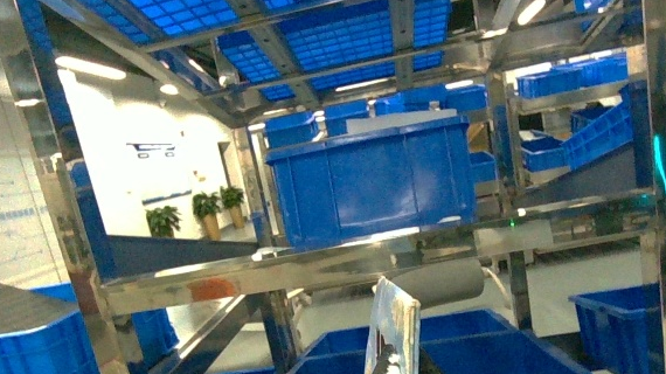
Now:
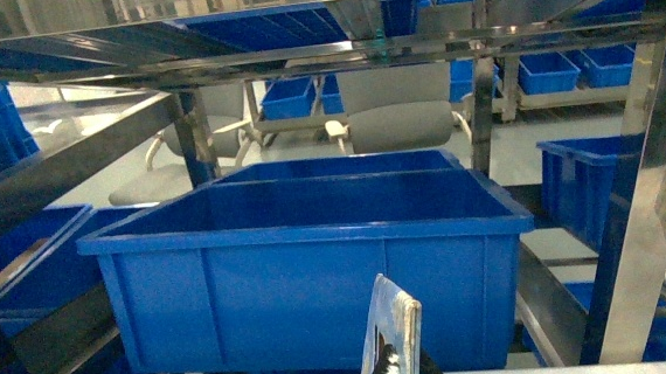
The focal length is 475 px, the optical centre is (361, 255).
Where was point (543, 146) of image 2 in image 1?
[575, 300]
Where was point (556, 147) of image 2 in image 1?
[588, 302]
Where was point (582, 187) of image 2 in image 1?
[618, 337]
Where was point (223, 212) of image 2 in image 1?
out of view
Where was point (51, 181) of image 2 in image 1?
[194, 367]
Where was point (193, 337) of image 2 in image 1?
out of view
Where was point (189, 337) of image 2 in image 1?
out of view
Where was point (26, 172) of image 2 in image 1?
[181, 362]
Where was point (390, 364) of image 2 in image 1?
on the gripper
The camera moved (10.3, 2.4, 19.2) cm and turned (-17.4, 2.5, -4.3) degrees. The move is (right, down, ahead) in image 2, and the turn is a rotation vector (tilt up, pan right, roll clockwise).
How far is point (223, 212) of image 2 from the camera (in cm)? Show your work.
Match in image 1: out of view, so can't triangulate
Estimated depth ≈ 83.0 cm
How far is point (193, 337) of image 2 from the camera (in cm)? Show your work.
Match in image 1: out of view, so can't triangulate
Estimated depth ≈ 53.4 cm
